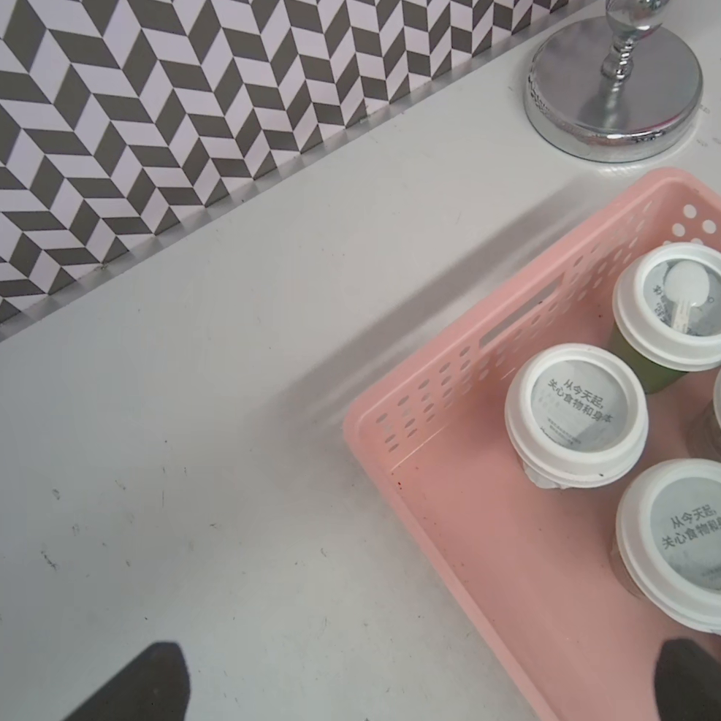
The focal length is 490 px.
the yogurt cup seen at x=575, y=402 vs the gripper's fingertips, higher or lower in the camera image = higher
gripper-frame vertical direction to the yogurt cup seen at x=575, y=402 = down
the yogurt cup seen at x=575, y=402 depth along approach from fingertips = 6.3in
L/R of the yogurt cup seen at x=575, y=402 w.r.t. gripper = right
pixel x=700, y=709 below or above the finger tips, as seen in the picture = below
